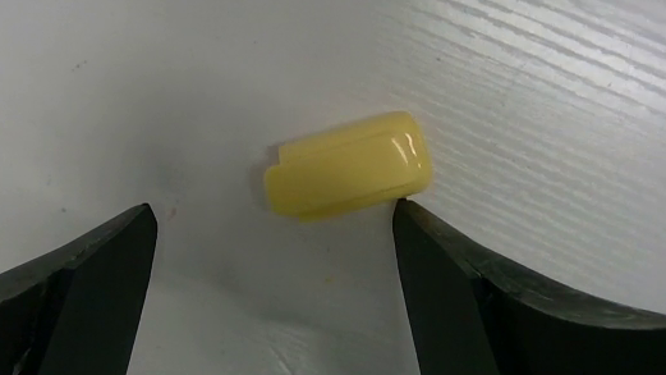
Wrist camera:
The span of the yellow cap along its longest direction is 4.7 centimeters.
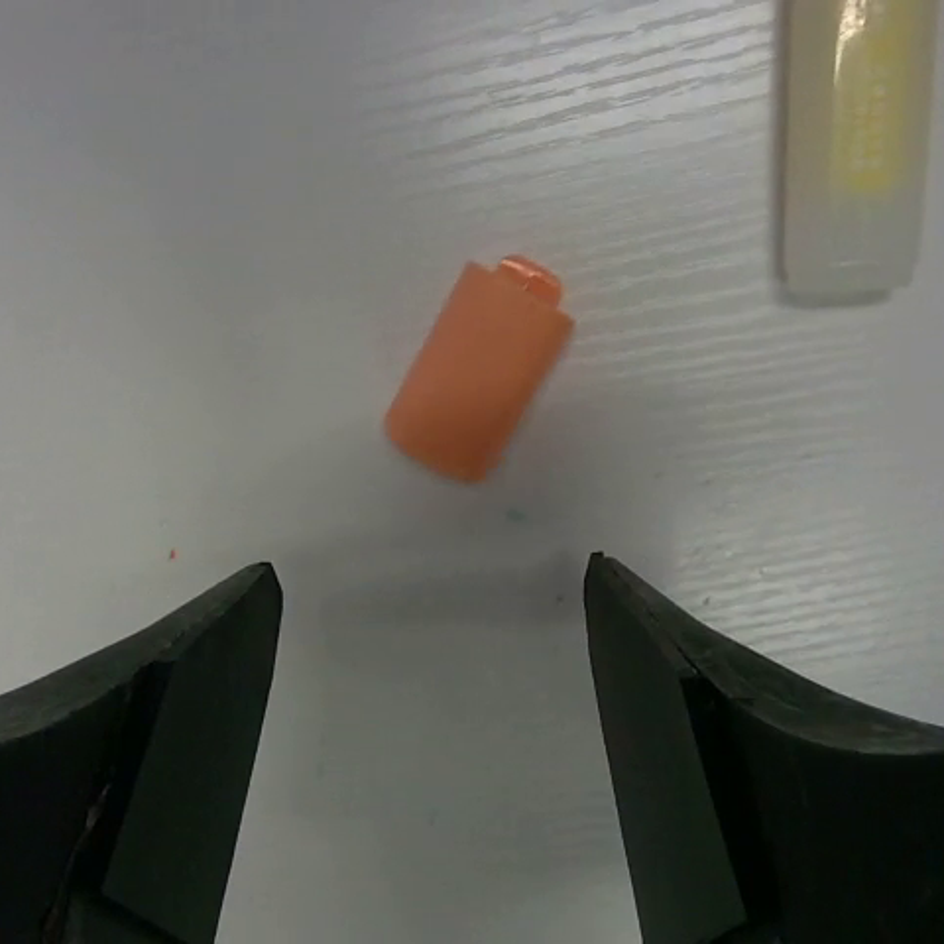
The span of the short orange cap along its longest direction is 4.8 centimeters.
